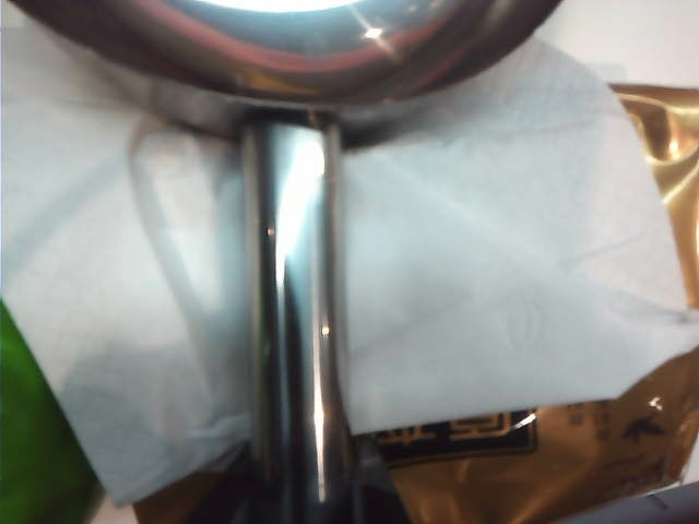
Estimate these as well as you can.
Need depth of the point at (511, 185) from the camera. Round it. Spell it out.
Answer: eleven centimetres
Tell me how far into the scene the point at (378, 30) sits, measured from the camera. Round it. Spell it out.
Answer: nine centimetres
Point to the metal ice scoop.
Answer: (293, 328)
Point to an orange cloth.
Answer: orange cloth not visible
